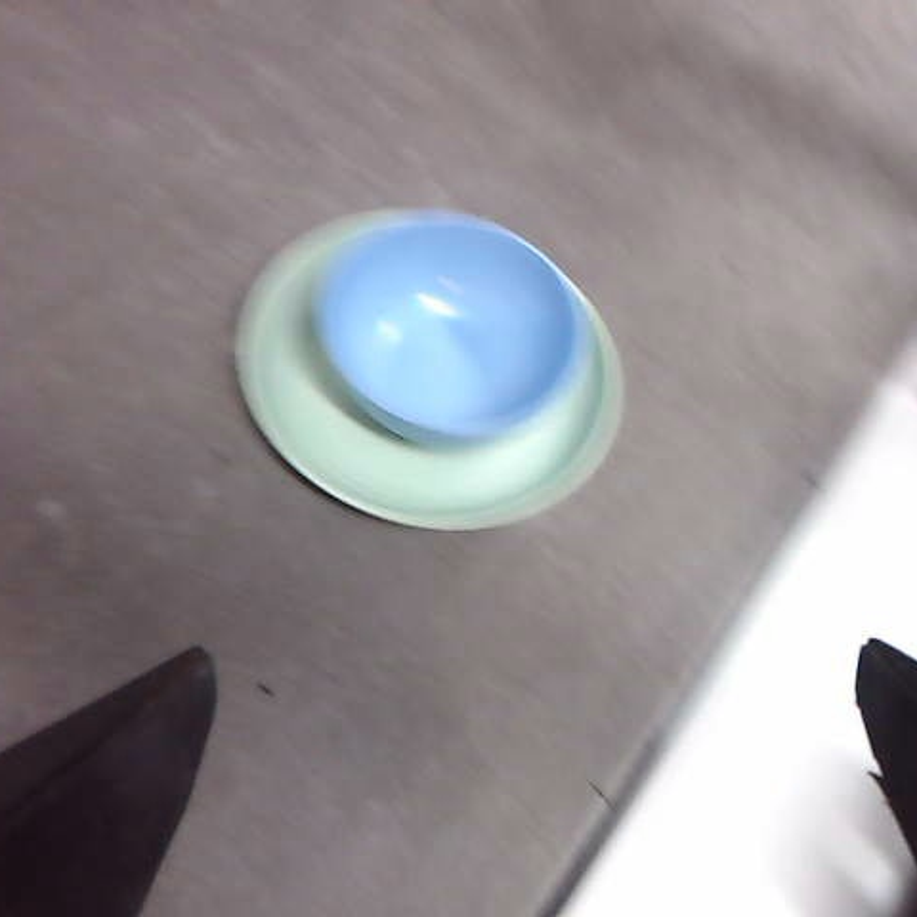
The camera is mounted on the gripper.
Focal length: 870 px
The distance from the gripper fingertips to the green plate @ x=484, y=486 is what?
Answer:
33.8cm.
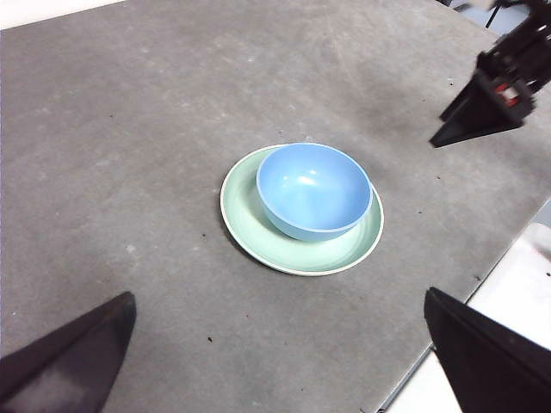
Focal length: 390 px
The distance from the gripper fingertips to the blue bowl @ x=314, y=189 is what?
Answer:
39.0cm.
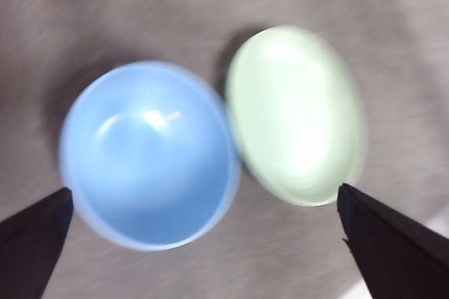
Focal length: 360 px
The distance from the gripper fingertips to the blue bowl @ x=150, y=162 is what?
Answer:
19.8cm.
